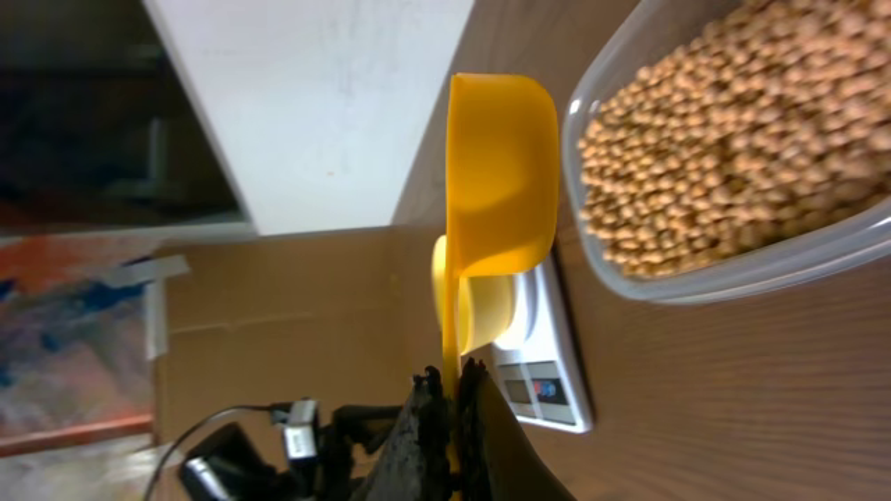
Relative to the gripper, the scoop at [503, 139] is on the right.
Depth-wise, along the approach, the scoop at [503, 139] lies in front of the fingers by 4 centimetres.
